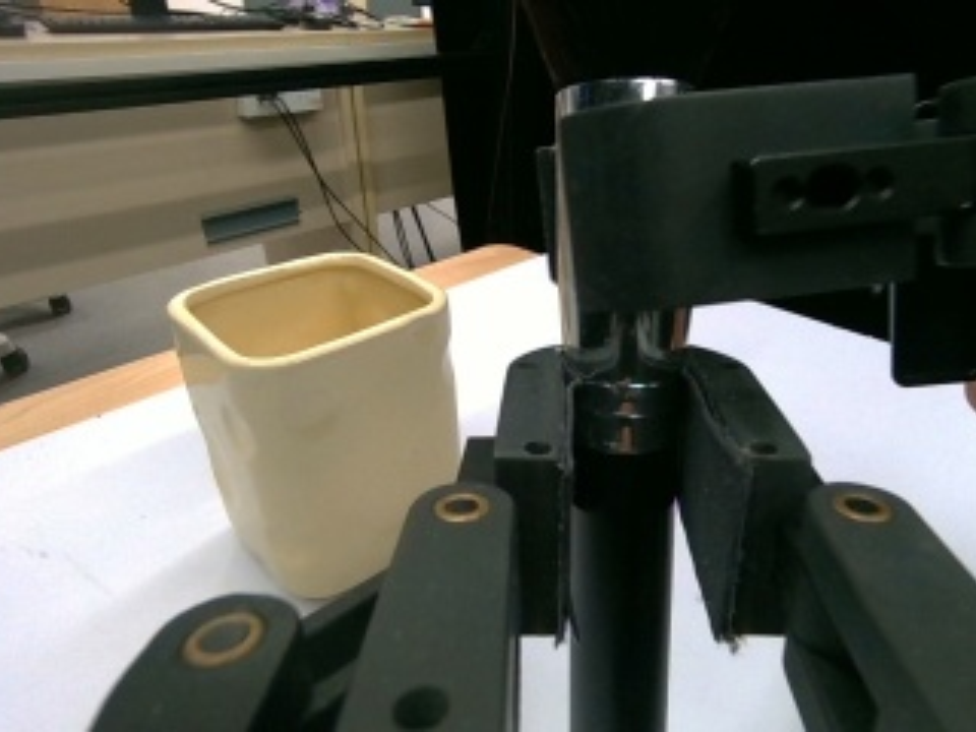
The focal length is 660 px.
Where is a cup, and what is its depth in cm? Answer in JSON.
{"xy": [306, 431], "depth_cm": 21.2}
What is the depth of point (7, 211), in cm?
112.1
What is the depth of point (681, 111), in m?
0.061
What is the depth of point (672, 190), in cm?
6.3
